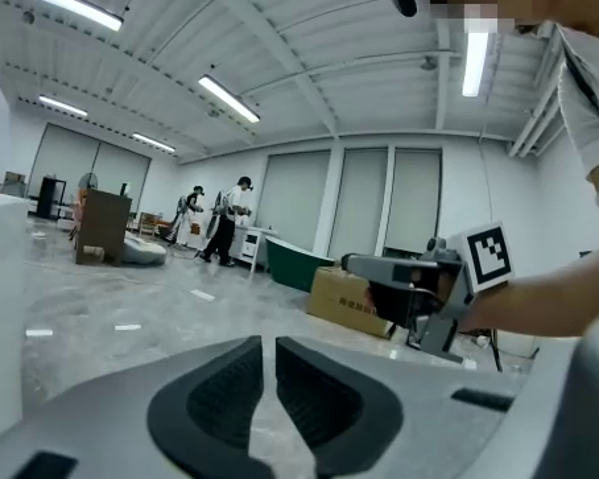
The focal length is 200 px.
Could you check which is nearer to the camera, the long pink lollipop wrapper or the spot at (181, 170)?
I don't see the long pink lollipop wrapper anywhere in the frame.
Find a dark green tub. Give the pixel, then the depth in feet.
(290, 268), 9.8 ft
hey which is further back, the spot at (437, 157) or the spot at (147, 254)
The spot at (437, 157) is the farther one.
In the actual world, the spot at (223, 103) is how far from the spot at (239, 110)?
The distance is about 2.4 ft.
